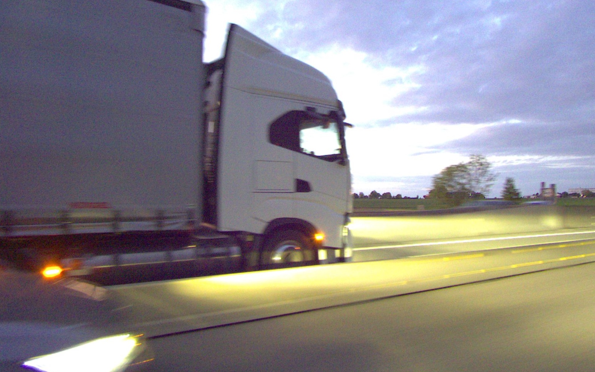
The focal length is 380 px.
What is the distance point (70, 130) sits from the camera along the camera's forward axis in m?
4.43

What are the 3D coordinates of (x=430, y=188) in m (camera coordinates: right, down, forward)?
(18.70, 0.35, 52.69)

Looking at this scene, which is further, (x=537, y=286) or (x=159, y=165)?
(x=537, y=286)

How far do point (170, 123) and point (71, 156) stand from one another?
123 centimetres

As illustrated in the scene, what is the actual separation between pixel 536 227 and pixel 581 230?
6.72 feet

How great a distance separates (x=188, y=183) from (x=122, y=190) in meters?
0.81

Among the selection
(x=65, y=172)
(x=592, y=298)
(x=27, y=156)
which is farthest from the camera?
(x=592, y=298)

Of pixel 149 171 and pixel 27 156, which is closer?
pixel 27 156

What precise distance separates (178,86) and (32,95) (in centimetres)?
166

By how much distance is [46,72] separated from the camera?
4.33 m

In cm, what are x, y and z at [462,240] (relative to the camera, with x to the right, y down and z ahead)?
(567, 179, 1281)

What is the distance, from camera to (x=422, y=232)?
13.0m

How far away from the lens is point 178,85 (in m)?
5.13

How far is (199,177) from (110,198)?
44.3 inches

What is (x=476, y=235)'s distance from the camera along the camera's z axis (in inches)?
569

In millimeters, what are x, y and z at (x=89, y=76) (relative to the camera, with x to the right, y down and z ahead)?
(-2472, -1253, 4532)

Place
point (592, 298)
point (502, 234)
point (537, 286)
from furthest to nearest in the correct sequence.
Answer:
1. point (502, 234)
2. point (537, 286)
3. point (592, 298)

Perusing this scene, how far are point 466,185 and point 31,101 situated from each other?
52467 mm

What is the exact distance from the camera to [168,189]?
504 centimetres

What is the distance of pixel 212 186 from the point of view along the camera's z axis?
532cm

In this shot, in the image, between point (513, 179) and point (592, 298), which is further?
point (513, 179)

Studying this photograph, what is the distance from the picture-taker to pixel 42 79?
430cm

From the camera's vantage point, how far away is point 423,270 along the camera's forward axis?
594 centimetres
